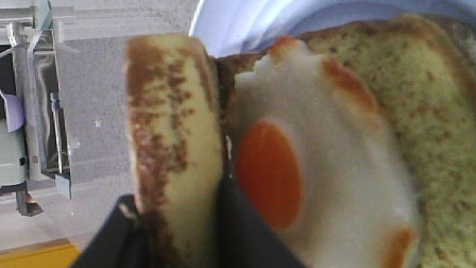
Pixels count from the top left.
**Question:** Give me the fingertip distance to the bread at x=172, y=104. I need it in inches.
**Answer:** Around 1.3 inches.

